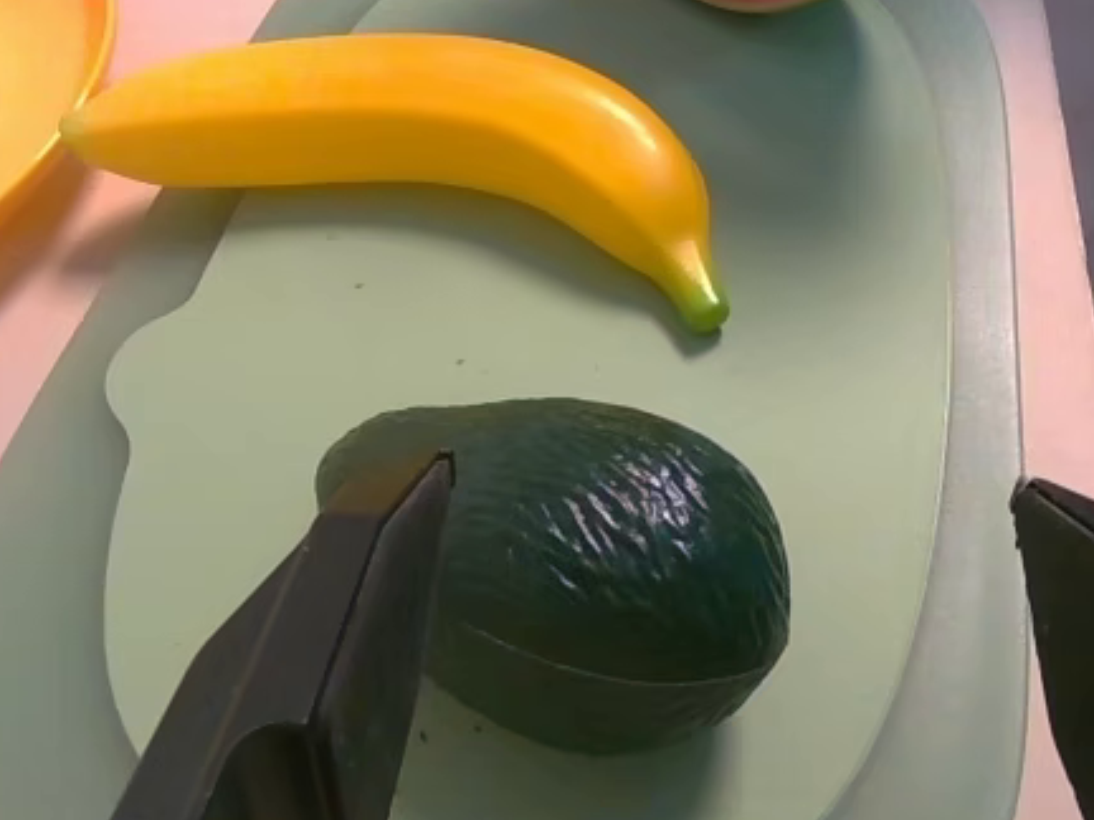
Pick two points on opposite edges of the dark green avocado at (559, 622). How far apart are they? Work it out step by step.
Actual size ≈ 6.0 cm
Endpoints: (542, 401), (569, 746)
Size in pixels = sqrt((569 - 542)^2 + (746 - 401)^2) = 346 px
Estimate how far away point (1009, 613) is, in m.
0.21
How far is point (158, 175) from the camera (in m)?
0.25
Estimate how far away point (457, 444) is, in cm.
17.3
